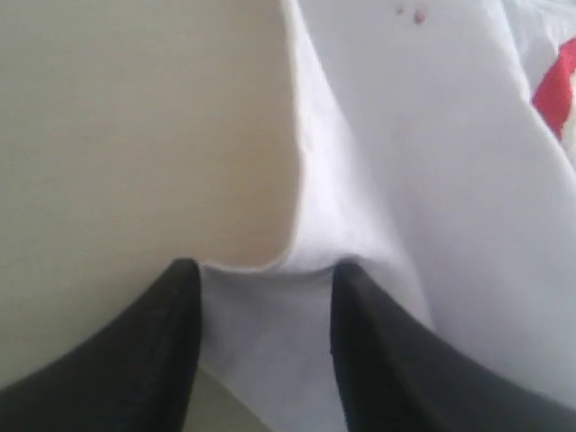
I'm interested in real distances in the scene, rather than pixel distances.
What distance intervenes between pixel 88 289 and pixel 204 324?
28 millimetres

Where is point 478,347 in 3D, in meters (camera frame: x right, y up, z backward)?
(0.050, -0.034, -0.140)

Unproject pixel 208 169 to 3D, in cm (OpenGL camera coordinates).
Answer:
(-2.1, 1.2, -13.8)

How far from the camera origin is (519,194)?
5.87 inches

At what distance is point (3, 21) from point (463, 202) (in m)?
0.13

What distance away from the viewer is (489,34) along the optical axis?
166 mm

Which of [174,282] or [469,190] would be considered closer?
[174,282]

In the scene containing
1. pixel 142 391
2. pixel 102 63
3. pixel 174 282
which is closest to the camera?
pixel 142 391

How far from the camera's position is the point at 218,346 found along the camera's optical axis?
0.13m

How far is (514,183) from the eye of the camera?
15.0 centimetres

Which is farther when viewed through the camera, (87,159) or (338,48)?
(338,48)

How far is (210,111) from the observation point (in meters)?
0.14

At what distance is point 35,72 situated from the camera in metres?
0.13

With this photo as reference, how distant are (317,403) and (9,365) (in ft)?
0.23

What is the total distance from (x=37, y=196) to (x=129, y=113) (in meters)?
0.03

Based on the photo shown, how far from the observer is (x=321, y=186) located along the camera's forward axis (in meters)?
0.15

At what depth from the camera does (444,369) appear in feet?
0.25

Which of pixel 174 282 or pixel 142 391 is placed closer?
pixel 142 391

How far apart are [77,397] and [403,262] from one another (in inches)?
4.05

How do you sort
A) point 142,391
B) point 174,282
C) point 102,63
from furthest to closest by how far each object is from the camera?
point 102,63
point 174,282
point 142,391

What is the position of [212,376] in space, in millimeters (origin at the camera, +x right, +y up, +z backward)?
(-19, -39, -131)

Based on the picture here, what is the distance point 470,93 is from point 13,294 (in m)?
0.14

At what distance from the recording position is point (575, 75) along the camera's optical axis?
190 mm
